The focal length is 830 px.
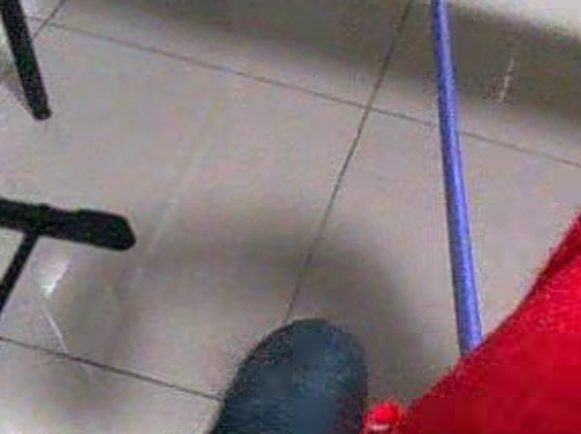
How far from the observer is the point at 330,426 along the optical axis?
72 millimetres

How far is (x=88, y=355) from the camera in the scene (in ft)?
3.27

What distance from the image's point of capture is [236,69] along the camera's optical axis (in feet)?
4.18

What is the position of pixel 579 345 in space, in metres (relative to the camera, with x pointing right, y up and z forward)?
(0.023, -0.010, 0.062)

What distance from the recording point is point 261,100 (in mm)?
1239

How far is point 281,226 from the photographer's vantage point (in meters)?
1.11

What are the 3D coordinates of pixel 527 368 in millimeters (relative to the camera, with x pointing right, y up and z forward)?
(19, -12, 65)

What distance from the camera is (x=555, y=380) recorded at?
63mm

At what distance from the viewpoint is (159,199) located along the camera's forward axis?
3.698ft

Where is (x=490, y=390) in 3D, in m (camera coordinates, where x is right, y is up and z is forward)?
(0.017, -0.015, 0.068)

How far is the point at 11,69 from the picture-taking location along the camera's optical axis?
1.26 m

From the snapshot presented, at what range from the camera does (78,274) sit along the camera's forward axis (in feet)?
3.47
